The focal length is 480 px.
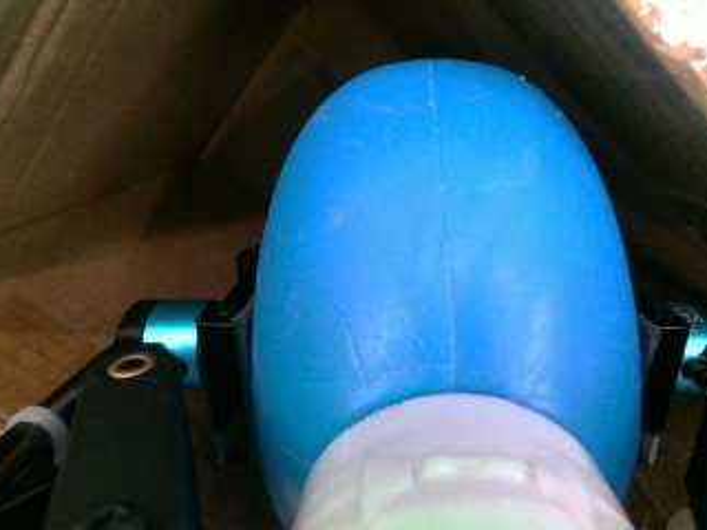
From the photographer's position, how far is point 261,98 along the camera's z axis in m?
0.203

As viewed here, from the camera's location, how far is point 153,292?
0.117 m

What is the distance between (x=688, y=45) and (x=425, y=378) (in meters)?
0.049

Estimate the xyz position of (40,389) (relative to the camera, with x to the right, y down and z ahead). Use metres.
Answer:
(-0.046, 0.018, 0.073)

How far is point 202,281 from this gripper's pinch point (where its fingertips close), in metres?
0.063

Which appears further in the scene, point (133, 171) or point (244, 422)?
point (133, 171)

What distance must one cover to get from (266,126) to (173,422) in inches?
6.47

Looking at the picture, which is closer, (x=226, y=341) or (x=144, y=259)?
(x=226, y=341)

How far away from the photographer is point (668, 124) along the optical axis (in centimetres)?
6.1

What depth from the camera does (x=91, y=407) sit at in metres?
0.064

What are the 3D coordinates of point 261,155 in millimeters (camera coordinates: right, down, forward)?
(-39, -47, 210)

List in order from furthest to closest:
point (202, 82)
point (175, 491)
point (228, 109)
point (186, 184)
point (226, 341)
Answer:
point (228, 109) → point (186, 184) → point (202, 82) → point (226, 341) → point (175, 491)

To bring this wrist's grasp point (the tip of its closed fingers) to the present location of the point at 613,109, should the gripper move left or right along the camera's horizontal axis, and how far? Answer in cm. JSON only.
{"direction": "right", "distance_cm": 2.5}

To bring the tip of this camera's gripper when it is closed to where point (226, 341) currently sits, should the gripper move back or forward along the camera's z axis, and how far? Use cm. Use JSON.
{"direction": "back", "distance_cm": 3.1}

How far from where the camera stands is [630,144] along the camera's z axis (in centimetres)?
7.8

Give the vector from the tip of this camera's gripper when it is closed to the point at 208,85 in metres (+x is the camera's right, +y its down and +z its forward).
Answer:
(-0.061, -0.064, 0.041)

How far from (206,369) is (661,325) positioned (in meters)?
0.078

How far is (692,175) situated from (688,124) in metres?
0.014

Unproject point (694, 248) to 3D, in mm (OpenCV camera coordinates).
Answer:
(70, -3, 94)

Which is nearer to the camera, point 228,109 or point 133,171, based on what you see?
point 133,171

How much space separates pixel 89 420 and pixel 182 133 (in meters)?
0.119

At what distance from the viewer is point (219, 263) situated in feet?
0.495

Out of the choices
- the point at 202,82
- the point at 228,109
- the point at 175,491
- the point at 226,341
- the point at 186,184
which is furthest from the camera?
the point at 228,109

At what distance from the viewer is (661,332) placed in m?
0.079

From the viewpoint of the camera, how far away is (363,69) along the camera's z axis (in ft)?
0.643

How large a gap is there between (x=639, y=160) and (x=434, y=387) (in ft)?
0.179

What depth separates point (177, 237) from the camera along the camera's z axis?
14.4 centimetres
